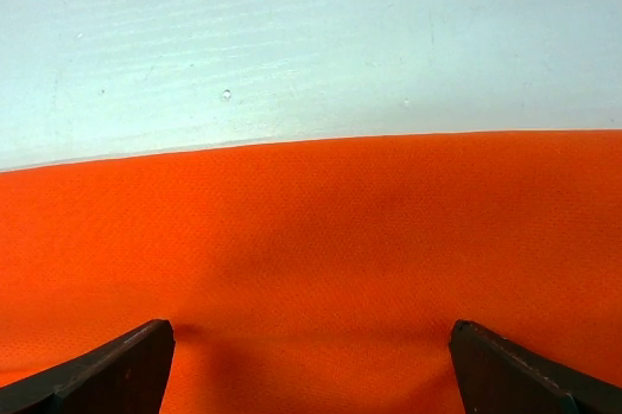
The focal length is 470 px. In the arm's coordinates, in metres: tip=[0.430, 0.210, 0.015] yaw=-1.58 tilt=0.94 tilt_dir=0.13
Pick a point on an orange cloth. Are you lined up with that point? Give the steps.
Orange cloth: pixel (311, 268)
Where the gripper would land if lowered straight down: (311, 330)
Gap right in the picture ≈ 0.001 m
Gap up in the picture ≈ 0.020 m
Picture right, in the arm's axes = (cos(yaw), sin(yaw)) = (cos(-1.58), sin(-1.58)) = (-0.009, -1.000)
Picture up, in the arm's axes = (-sin(yaw), cos(yaw)) = (1.000, -0.009)
Move = gap right × picture right + gap up × picture up = 0.001 × (-0.009, -1.000) + 0.020 × (1.000, -0.009) = (0.020, -0.001) m
Goal = tip + move = (0.430, 0.210) + (0.020, -0.001) = (0.450, 0.209) m
Length of the move = √(0.020² + (-0.001)²) = 0.02002 m
Lined up (within 0.02 m)? 0.02002 ≥ 0.02, so no
